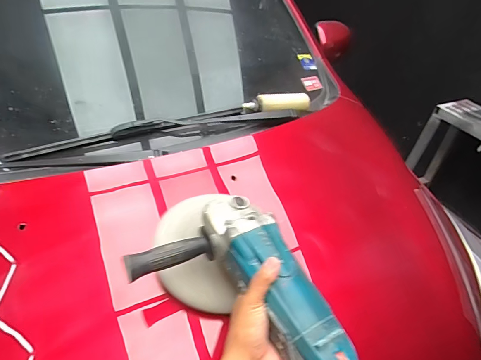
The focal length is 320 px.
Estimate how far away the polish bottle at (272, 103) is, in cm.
89.3
